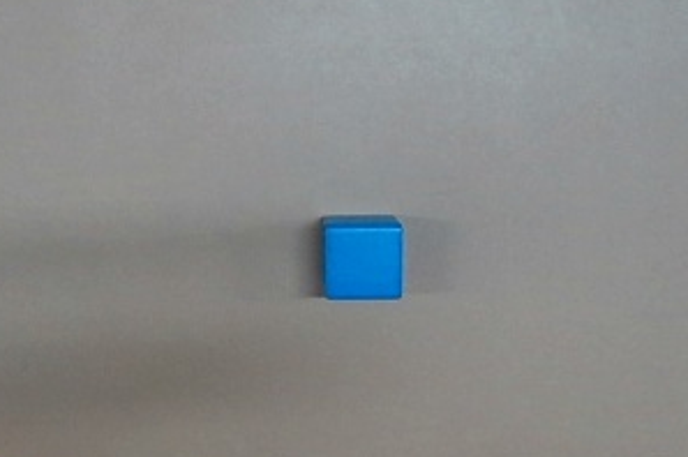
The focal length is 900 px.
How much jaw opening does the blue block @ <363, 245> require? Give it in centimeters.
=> Around 5.0 centimeters
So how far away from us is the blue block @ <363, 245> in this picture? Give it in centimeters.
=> Around 57.2 centimeters
